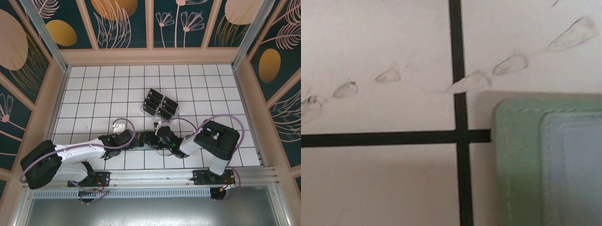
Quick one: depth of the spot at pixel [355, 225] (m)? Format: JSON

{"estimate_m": 0.112}

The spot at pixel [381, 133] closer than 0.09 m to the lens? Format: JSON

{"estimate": false}

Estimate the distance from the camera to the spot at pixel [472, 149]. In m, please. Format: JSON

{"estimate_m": 0.121}

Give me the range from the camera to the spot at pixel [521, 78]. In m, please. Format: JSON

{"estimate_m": 0.128}

